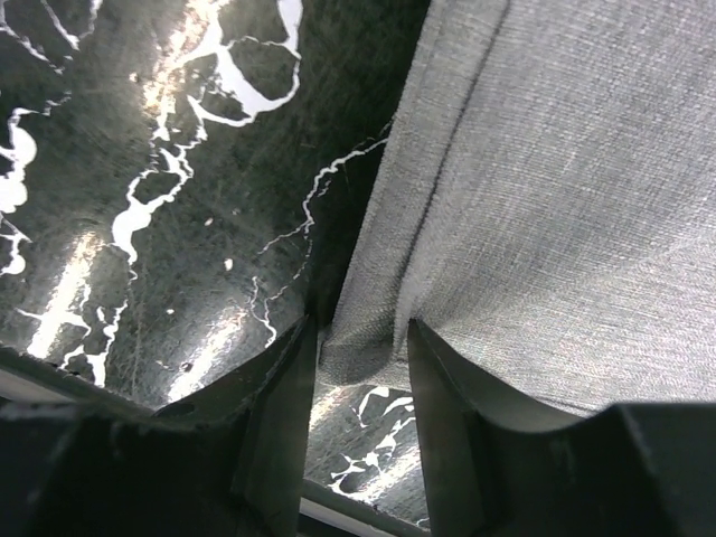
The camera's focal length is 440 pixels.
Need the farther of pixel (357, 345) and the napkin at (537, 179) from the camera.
pixel (357, 345)
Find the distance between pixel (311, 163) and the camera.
121 mm
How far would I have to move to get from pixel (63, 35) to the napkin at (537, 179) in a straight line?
125 mm
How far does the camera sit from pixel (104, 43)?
105 mm
